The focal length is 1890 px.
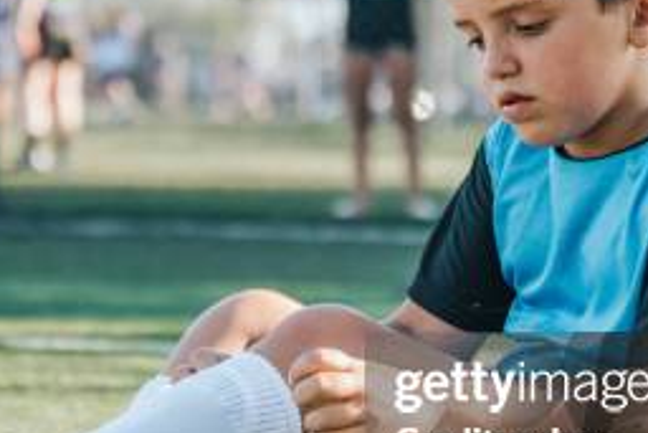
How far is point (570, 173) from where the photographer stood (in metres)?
2.36

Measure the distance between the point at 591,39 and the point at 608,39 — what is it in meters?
0.03

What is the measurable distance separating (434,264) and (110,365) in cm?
219

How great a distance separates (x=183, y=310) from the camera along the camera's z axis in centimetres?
581

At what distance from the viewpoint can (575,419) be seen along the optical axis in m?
2.07

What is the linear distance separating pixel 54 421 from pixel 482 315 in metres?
1.58

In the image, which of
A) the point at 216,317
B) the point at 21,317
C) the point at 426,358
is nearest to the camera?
the point at 426,358

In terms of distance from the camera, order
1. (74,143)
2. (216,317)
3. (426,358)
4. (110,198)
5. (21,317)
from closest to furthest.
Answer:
(426,358)
(216,317)
(21,317)
(110,198)
(74,143)

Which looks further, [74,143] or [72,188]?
[74,143]

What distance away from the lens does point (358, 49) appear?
9280mm

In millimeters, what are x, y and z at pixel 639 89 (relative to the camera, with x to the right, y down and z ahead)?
(378, -152, 2290)

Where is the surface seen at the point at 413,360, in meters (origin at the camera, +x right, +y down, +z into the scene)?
(0.10, 0.16, 2.12)

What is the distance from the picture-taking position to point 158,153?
16.3 metres

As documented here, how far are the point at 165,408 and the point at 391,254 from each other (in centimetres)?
549

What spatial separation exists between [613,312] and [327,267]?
4764mm

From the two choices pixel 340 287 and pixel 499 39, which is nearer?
pixel 499 39

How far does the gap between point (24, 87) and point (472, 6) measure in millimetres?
10867

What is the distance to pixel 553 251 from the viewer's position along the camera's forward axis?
2405 millimetres

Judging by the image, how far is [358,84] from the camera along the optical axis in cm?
921

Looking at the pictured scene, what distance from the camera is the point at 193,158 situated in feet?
50.7

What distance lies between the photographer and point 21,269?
682 centimetres

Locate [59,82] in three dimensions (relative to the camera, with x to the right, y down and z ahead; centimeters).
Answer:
(-187, -95, 1331)

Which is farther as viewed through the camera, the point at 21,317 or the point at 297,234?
the point at 297,234
